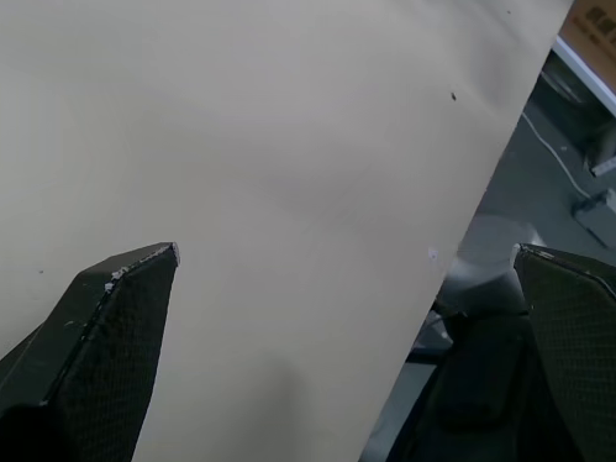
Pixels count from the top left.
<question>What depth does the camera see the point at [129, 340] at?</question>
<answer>I'd estimate 7.4 centimetres.</answer>
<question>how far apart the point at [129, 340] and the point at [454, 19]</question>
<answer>Somewhere around 24.2 centimetres.</answer>
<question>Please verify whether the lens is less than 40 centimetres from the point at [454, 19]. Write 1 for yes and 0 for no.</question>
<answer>1</answer>
